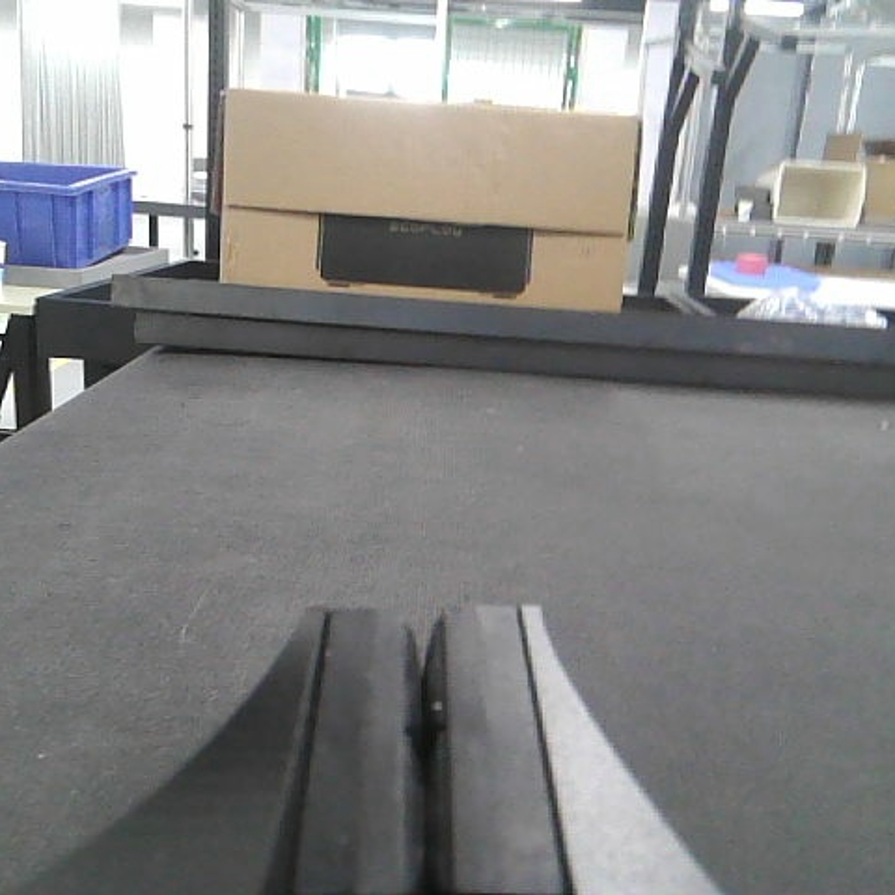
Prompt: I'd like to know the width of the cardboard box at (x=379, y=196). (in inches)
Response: about 8.3 in

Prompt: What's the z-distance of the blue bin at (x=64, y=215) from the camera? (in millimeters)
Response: about 1603 mm

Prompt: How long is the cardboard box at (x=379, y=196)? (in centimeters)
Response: about 45.2 cm

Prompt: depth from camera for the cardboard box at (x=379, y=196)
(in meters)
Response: about 1.033 m

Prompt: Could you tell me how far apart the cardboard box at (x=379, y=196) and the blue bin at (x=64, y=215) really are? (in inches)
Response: about 31.7 in

